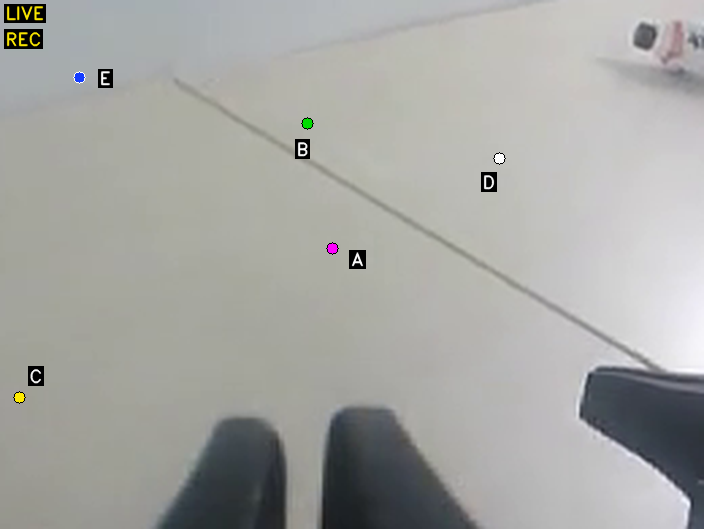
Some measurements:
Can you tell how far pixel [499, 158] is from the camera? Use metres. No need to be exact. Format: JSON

{"answer_m": 1.23}

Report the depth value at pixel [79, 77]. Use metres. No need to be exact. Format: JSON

{"answer_m": 1.08}

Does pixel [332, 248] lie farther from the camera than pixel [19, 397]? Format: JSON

{"answer": true}

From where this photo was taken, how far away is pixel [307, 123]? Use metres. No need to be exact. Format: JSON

{"answer_m": 1.19}

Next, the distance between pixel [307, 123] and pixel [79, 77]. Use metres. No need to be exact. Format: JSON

{"answer_m": 0.22}

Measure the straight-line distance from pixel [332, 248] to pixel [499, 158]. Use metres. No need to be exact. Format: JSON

{"answer_m": 0.29}

